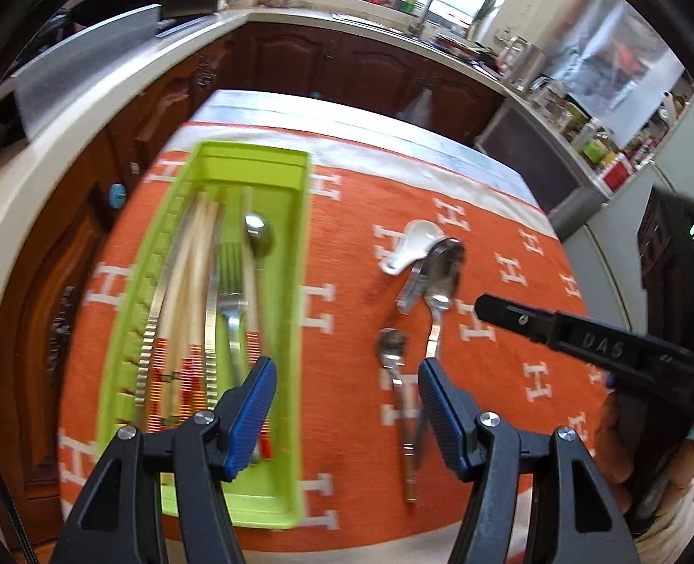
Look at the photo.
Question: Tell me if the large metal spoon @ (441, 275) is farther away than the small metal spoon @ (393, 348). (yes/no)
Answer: yes

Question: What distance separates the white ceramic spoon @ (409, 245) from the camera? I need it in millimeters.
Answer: 276

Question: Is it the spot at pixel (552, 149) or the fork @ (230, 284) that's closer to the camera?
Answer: fork @ (230, 284)

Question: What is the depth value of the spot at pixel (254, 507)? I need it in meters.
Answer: 0.121

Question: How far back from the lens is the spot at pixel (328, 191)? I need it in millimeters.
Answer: 298

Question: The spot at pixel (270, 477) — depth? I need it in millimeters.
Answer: 148

